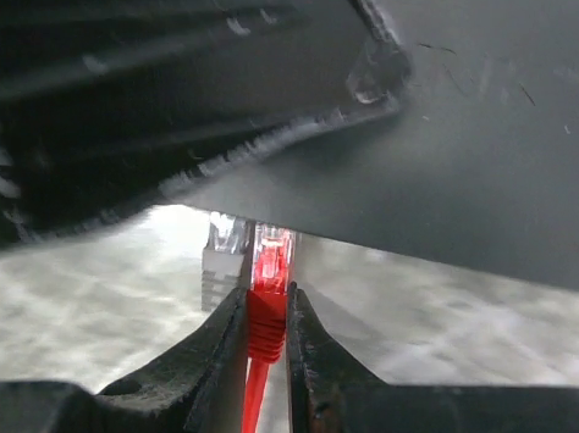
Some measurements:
Prompt: How far away does the spot at pixel 50,140 sit from the point where this was shot? Roughly is fine.
Response: 63 millimetres

Prompt: What distance is there between the spot at pixel 144,304 and the spot at pixel 477,317? Roughly is fine.
Response: 113 millimetres

Prompt: Using depth, how far is the spot at pixel 99,365 from the spot at pixel 348,253? Roughly is fine.
Response: 101 millimetres

Prompt: Depth of the spot at pixel 348,253 from the viewer? Roughly is fine.
Response: 158 millimetres

Prompt: Let me check the distance from the spot at pixel 433,321 to the spot at pixel 458,190. Roughly is fine.
Response: 51 millimetres

